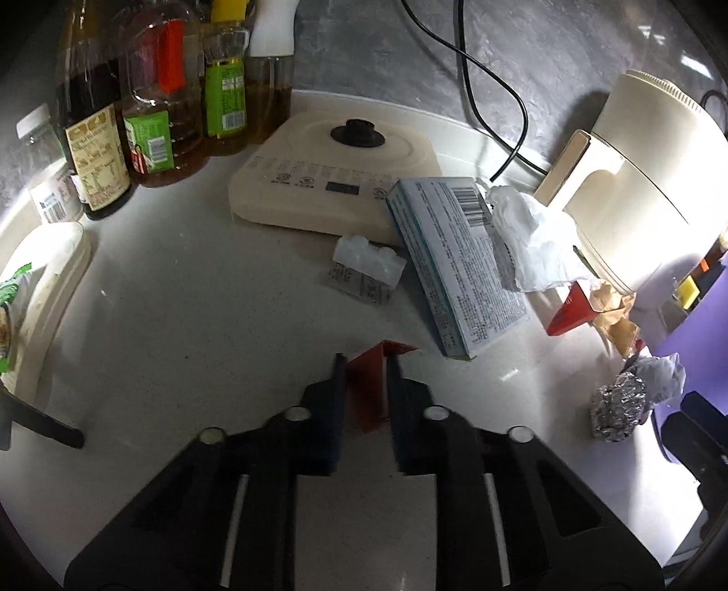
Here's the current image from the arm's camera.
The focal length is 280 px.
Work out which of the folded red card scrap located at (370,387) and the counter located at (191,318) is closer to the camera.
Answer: the folded red card scrap
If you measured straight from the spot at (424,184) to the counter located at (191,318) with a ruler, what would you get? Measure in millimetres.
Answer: 156 millimetres
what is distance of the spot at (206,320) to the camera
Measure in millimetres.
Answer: 139 millimetres
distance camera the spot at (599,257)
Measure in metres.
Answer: 0.23 metres
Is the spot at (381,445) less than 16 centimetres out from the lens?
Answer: yes
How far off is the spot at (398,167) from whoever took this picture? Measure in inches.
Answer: 9 inches
